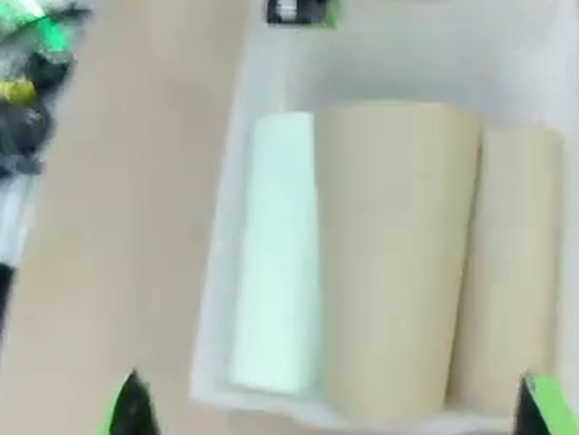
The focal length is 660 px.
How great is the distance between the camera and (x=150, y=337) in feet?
1.488

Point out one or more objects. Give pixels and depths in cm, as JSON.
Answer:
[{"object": "basket", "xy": [574, 97], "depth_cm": 35.6}, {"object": "mint cup", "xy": [283, 250], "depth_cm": 36.1}, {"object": "brown cup", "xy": [399, 250], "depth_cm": 29.9}]

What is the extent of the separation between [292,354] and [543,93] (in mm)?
266

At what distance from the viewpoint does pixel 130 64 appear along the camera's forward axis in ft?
1.789

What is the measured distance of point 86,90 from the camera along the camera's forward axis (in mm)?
546

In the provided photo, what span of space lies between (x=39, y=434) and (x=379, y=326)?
0.285m

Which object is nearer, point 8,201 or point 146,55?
point 146,55

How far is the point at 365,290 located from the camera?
1.005 feet

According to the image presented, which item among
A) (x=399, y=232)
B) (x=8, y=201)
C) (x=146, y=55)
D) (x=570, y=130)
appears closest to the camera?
(x=399, y=232)

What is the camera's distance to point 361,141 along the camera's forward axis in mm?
295

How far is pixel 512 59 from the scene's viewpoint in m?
0.470

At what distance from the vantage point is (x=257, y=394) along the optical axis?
374 millimetres

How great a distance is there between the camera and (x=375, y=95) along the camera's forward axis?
48.7cm

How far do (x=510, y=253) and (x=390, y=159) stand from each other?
0.097m

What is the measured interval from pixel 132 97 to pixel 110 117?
0.024 metres

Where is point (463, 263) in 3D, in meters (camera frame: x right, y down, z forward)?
(0.088, 0.023, 0.327)

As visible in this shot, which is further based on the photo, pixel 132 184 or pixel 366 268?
pixel 132 184

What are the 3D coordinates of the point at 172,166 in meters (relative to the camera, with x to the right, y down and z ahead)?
(-0.090, -0.038, 0.500)
